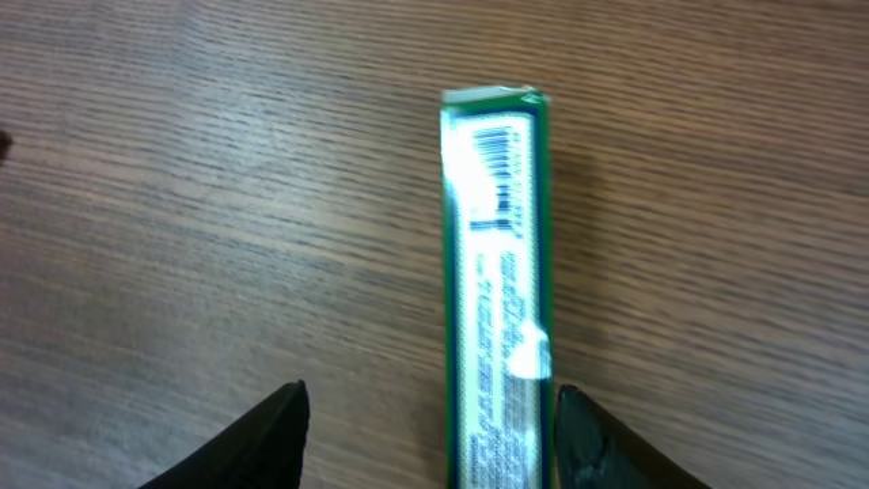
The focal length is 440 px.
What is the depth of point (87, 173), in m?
0.16
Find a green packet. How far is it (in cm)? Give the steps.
Pixel: (493, 116)
Opposite edges: (445, 289), (551, 287)
Apparent size = √((551 - 445)² + (289 - 287)²) = 106 px
Physical size ≈ 2.3 cm
Depth = focal length × physical size / apparent size = 440 × 2.3 / 106 = 9.5 cm
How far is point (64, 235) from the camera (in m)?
0.15
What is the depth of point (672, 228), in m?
0.12
